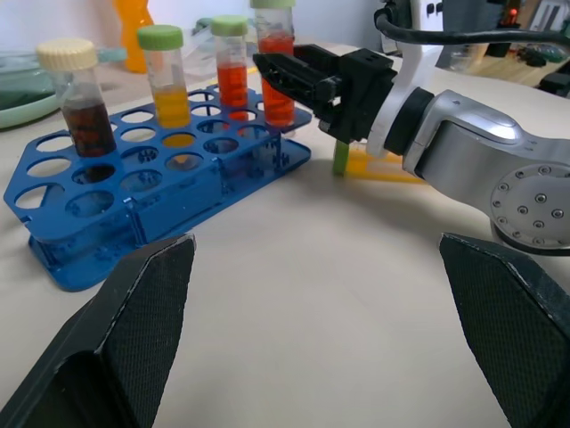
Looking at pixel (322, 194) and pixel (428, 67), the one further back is pixel (322, 194).
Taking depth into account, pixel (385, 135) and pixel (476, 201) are 2.9 in apart.
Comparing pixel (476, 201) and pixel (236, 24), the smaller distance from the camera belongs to pixel (476, 201).
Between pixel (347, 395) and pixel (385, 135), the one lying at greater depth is pixel (385, 135).
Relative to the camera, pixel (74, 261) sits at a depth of 9.1 in.
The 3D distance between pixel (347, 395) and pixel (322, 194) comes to 6.8 in.
